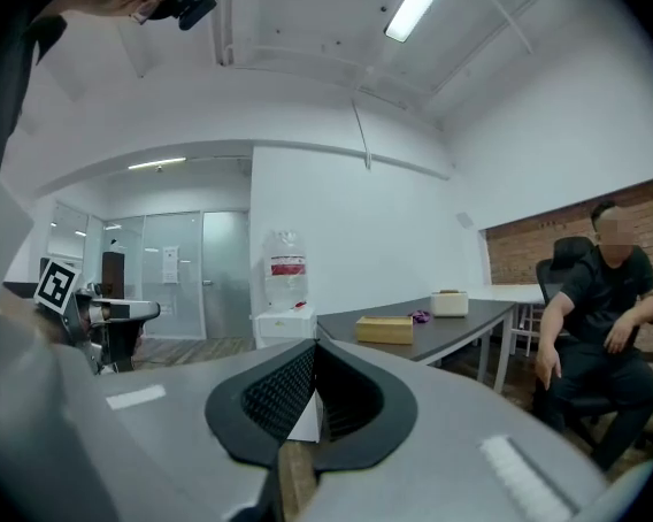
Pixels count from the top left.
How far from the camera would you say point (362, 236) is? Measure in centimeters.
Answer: About 139.7 cm from the camera.
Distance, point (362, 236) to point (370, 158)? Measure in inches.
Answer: Estimated: 30.9 in.
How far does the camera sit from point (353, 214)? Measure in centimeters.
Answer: 139.7 cm, roughly.
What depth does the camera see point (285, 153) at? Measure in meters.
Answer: Looks like 1.286 m.
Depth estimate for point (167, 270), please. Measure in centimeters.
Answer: Approximately 245.0 cm.
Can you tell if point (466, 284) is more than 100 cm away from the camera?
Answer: Yes.
